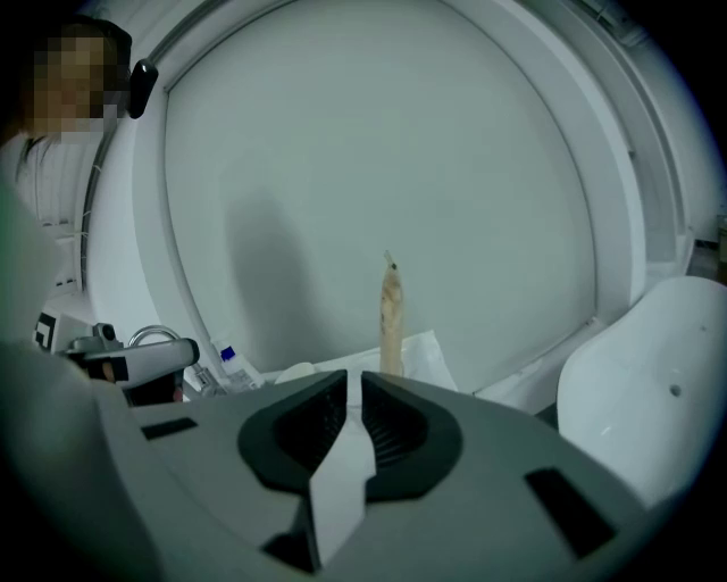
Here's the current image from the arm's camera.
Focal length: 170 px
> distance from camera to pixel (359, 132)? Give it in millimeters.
Approximately 343 mm.
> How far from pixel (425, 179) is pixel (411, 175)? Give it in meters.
About 0.034 m, straight-line.
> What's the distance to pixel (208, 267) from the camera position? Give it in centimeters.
About 45.7 cm from the camera.
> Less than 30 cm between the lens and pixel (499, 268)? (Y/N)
N
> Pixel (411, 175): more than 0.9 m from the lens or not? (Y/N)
N
